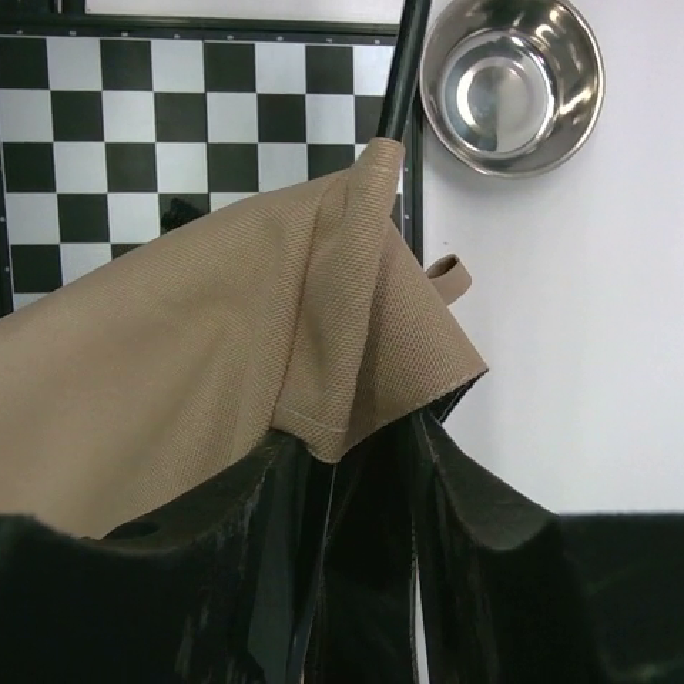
How far from the camera would you say the steel bowl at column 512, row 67 is?
437 mm
What lateral correction lines the TCP up with the steel bowl?
Right: 112 mm
